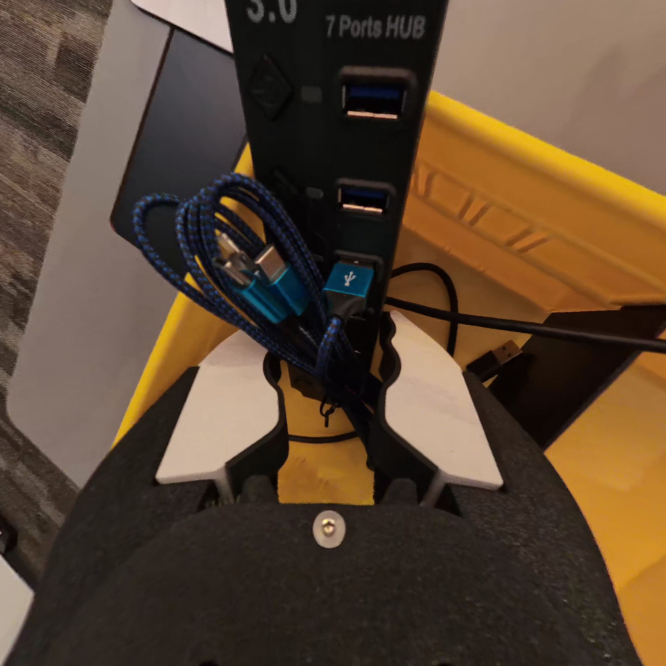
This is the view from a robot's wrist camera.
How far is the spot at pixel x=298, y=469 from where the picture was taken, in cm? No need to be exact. Its depth is about 21 cm.
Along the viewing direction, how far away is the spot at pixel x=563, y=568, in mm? Somewhere near 48 mm.
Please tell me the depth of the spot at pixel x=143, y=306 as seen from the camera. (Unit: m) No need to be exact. It's roughly 0.25 m from the lens.
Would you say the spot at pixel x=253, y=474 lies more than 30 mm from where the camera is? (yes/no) yes
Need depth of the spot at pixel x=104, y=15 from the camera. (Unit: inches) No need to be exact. The camera is 42 in from the spot at pixel x=104, y=15.
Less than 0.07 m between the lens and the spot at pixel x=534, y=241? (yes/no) no
